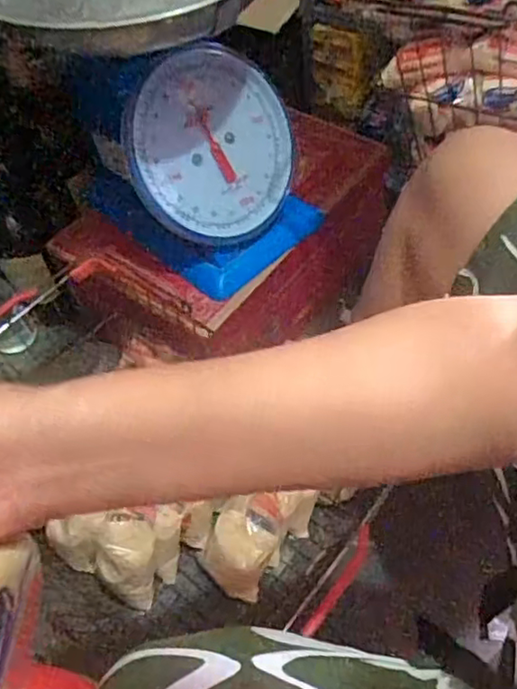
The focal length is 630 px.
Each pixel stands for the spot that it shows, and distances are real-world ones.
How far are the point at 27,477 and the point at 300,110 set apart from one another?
837 millimetres

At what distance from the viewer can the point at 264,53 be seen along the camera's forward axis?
0.89 m

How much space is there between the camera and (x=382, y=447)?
24.8 cm

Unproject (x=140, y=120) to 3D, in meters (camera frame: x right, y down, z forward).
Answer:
(-0.125, -0.241, 0.708)

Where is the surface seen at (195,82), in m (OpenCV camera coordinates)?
(-0.068, -0.293, 0.736)

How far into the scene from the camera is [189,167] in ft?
2.44

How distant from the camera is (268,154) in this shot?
2.621 ft

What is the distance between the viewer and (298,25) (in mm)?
896

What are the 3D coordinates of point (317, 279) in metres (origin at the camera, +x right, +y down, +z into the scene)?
(0.076, -0.079, 0.784)

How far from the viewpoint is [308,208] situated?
82.7 cm

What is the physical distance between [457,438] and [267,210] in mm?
588

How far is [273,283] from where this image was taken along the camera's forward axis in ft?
2.57

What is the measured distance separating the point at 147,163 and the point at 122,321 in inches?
7.81

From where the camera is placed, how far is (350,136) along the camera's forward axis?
965 mm

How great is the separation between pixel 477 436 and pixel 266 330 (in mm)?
561

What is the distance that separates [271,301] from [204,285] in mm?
88

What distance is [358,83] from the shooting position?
0.93 m
